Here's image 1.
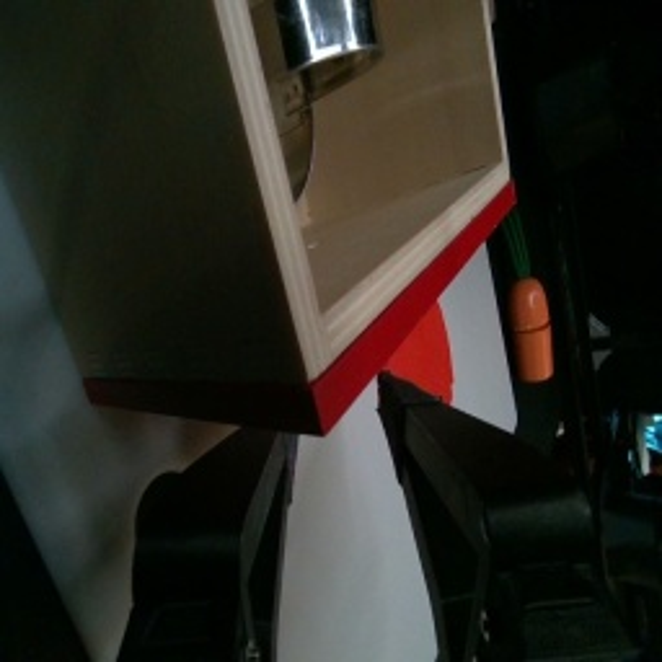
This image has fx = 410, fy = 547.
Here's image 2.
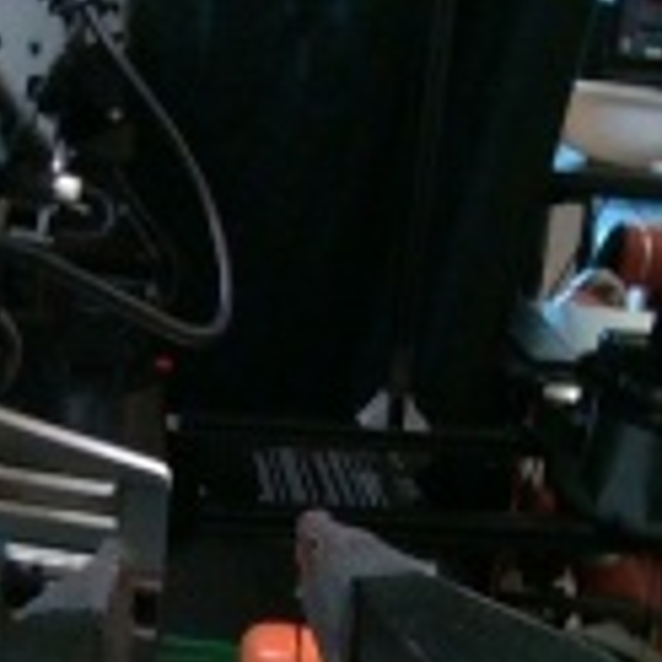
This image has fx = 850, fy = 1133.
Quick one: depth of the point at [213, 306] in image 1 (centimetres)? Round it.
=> About 7 centimeters.
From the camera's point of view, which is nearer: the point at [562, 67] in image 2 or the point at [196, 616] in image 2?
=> The point at [196, 616] in image 2.
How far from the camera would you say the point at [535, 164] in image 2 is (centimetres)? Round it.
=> About 76 centimeters.
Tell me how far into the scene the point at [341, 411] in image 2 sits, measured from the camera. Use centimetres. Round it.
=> About 82 centimeters.
